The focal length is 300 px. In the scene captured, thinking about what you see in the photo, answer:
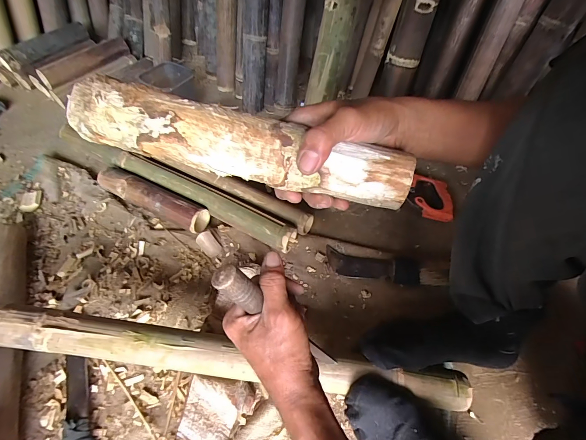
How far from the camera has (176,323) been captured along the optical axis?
52.9cm

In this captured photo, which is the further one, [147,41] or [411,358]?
[147,41]

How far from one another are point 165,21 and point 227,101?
261 mm

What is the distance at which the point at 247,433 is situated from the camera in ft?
1.41

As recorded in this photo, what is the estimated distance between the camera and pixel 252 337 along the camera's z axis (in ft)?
0.92

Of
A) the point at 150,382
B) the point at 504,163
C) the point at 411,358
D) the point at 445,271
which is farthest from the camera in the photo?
the point at 445,271

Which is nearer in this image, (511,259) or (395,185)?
(395,185)

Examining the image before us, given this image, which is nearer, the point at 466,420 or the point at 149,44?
the point at 466,420

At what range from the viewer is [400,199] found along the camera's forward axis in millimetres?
284

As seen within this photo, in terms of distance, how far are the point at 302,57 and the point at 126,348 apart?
1045 mm

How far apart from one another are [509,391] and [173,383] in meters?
0.52

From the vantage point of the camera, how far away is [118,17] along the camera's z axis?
1.04m

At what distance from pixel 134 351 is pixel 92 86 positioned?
32.6 cm

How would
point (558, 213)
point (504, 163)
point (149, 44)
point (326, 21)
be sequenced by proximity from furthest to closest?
point (149, 44), point (326, 21), point (504, 163), point (558, 213)

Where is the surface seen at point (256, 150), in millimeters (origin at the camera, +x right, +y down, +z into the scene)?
(-32, -61, 268)

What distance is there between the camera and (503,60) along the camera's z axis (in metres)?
0.66

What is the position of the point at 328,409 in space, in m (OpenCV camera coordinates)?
(0.030, 0.162, 0.260)

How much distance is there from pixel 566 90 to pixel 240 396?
487 mm

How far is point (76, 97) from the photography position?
259 millimetres

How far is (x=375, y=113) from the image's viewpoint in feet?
0.89

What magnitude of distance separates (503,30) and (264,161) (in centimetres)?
65.6

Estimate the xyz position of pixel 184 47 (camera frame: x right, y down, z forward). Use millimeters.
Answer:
(-395, -623, 1102)

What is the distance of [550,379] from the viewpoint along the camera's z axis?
0.52 m
